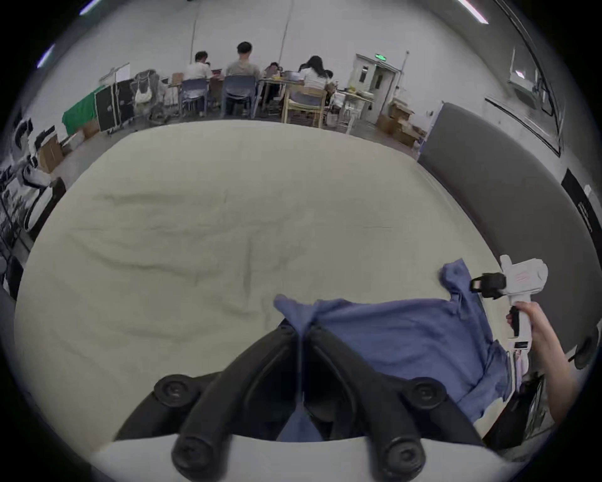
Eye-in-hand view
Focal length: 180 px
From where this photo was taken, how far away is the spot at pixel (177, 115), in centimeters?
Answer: Close to 253.3 centimeters.
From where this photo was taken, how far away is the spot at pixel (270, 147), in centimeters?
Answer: Close to 58.0 centimeters.
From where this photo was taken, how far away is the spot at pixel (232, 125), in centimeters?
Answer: Close to 73.5 centimeters.
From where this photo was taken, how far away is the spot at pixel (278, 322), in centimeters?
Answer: Close to 22.6 centimeters.
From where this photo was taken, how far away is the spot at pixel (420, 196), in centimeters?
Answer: Close to 57.8 centimeters.
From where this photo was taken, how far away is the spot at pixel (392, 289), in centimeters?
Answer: Close to 29.3 centimeters.
